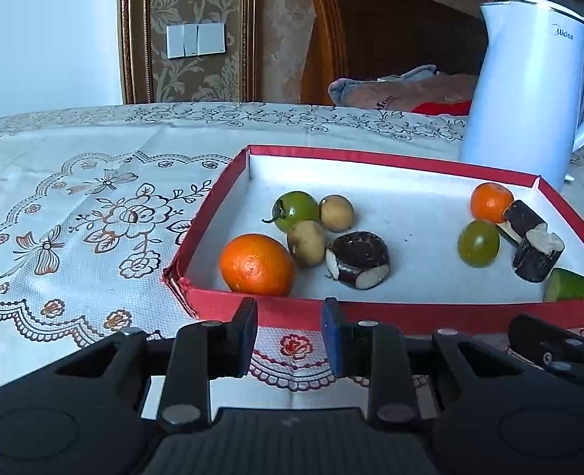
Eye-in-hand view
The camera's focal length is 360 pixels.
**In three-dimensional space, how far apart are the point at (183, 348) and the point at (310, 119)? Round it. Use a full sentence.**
The distance of the point at (183, 348) from the point at (310, 119) is about 50 centimeters.

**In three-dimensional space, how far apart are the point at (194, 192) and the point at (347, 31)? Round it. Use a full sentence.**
The distance of the point at (194, 192) from the point at (347, 31) is about 107 centimeters.

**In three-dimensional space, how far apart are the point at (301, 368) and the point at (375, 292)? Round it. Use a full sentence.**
The distance of the point at (301, 368) from the point at (375, 292) is about 8 centimeters.

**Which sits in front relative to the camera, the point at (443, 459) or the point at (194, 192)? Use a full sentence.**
The nearer to the camera, of the point at (443, 459) and the point at (194, 192), is the point at (443, 459).

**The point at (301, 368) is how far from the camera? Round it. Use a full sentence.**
Seen from the camera, the point at (301, 368) lies at a depth of 19 centimeters.

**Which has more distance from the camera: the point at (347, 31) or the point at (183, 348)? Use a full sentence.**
Comparing how far the point at (183, 348) and the point at (347, 31) are from the camera, the farther is the point at (347, 31).

